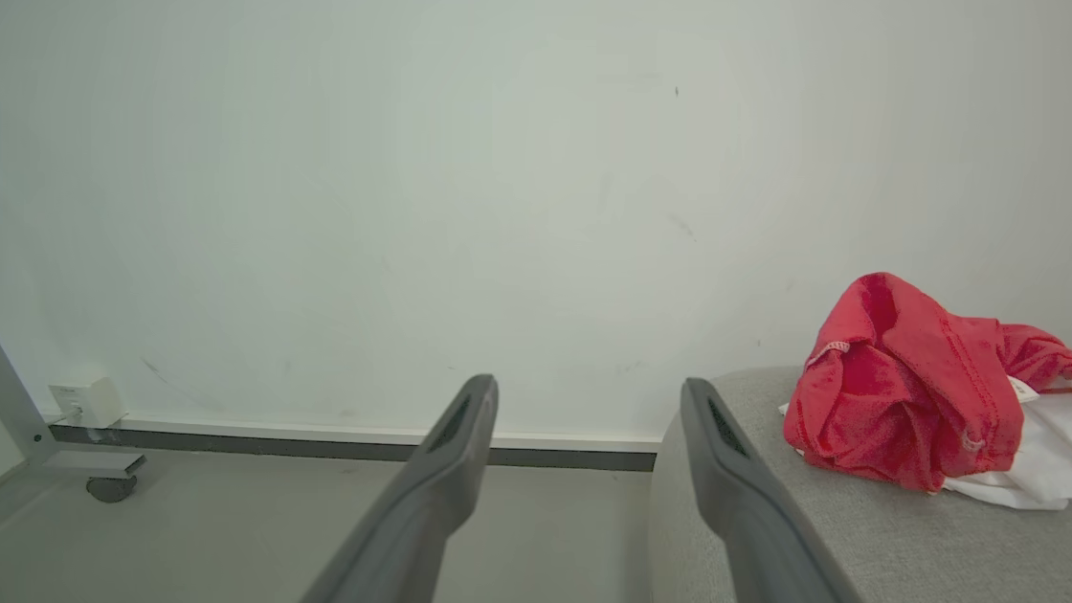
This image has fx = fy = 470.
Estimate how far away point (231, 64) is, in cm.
56.7
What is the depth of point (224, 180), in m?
0.64
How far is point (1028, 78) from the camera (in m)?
0.51
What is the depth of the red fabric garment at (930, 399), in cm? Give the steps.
Real size: about 10.5 cm
Edge pixels: (899, 484), (961, 317)
Size in pixels = sqrt((961 - 899)^2 + (484 - 317)^2) = 178 px
Distance from the camera = focal length * real size / size in pixels = 470 * 10.5 / 178 = 27.7 cm
